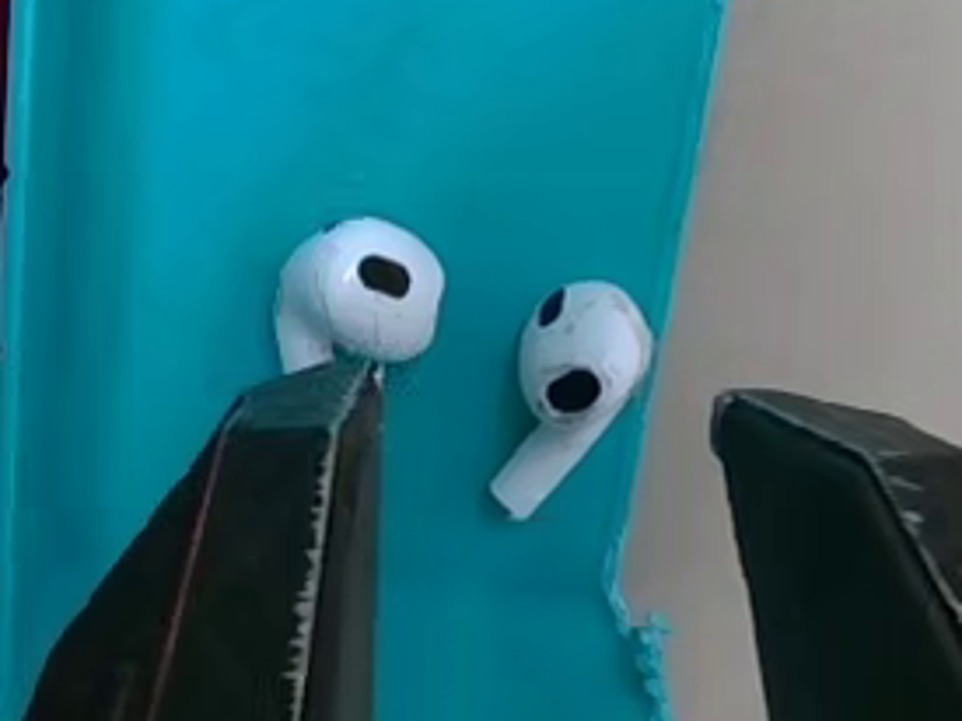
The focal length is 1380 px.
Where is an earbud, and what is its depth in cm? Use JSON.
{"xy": [589, 348], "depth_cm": 13.8}
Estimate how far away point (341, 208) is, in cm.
14.0
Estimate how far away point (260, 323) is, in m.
0.141
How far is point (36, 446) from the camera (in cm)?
13.3
